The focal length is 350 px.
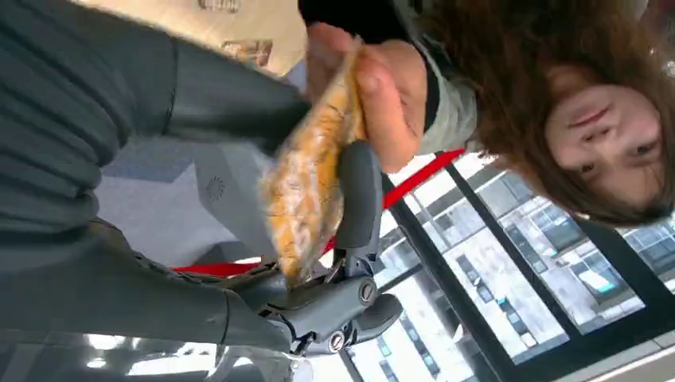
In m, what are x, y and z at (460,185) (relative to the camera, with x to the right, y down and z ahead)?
(1.257, -0.086, 3.530)

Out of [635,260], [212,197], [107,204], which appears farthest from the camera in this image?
[635,260]

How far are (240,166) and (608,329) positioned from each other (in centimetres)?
326.4

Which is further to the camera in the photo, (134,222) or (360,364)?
(360,364)

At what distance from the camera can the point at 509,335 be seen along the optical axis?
3191mm

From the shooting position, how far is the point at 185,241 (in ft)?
9.89

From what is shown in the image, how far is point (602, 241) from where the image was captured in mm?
2927

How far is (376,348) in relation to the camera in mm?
3655

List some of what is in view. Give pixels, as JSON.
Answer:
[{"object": "card", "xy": [306, 170]}]

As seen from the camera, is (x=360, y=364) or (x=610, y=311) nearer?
(x=610, y=311)

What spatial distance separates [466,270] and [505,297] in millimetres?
418

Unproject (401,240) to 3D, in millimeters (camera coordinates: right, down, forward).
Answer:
(685, 510, 3715)

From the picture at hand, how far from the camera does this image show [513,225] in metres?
3.27

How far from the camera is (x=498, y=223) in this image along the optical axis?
3.32 m

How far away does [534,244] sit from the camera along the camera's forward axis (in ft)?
10.39

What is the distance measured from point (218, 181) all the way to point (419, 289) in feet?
9.09

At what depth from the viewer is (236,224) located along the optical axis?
129.5cm

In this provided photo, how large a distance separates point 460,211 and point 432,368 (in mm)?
1586
